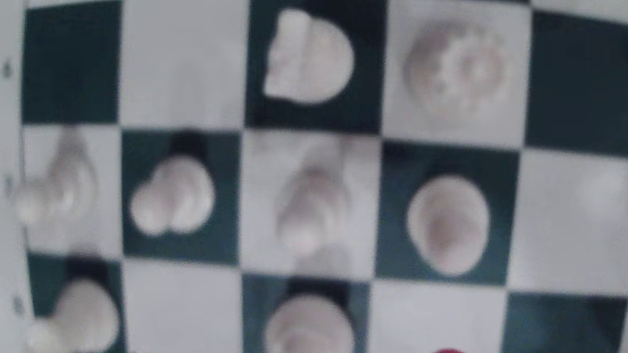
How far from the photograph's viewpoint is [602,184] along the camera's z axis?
0.17m

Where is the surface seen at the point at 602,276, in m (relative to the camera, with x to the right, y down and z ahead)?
(0.081, 0.027, 0.173)

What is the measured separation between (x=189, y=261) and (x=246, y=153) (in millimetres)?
36

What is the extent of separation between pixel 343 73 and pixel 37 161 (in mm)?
101

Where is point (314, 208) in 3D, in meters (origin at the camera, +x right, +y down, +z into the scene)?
(0.000, 0.008, 0.160)

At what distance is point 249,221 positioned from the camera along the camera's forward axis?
0.613ft

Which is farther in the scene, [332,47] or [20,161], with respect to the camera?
[20,161]

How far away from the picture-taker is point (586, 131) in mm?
169

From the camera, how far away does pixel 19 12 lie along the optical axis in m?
0.19

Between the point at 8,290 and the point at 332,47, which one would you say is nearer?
the point at 332,47

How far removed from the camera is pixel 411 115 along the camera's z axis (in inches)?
6.94

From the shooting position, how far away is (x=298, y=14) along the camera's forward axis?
5.69 inches

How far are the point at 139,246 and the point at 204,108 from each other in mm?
46

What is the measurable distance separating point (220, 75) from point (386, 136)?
0.161 ft

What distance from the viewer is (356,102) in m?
0.18

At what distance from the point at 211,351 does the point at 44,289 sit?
0.200ft

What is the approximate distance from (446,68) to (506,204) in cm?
6.5

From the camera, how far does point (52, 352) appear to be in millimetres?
166

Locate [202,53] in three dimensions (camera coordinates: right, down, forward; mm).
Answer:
(-32, -35, 183)

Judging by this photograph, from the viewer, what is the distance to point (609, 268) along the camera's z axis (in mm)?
172
